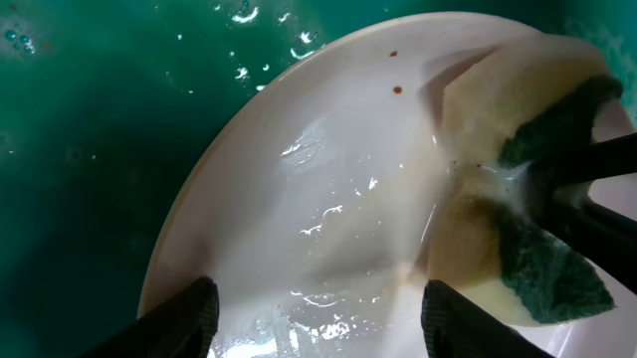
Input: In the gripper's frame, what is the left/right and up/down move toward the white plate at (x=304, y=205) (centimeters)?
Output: Left 0.4 cm; up 2.1 cm.
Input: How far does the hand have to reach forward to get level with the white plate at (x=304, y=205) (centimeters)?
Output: 1.6 cm.
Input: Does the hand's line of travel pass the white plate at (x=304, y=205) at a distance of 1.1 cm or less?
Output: No.
